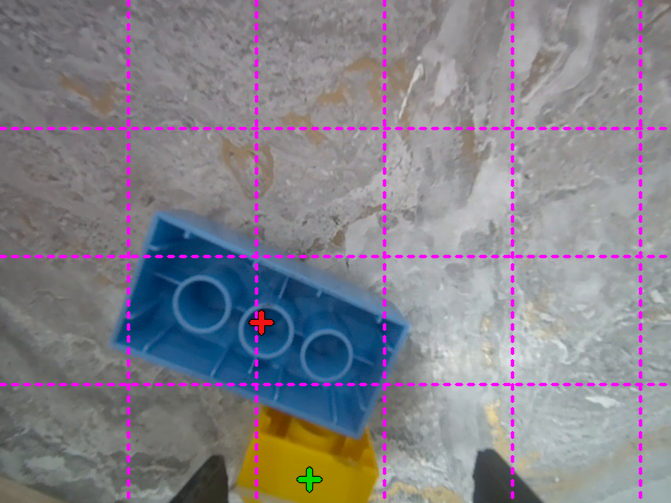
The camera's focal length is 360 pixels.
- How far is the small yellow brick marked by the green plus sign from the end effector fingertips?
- Around 12 mm
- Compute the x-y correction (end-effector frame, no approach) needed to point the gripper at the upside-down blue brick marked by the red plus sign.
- Left 22 mm; up 36 mm
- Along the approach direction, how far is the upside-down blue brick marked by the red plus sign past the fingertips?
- Around 15 mm
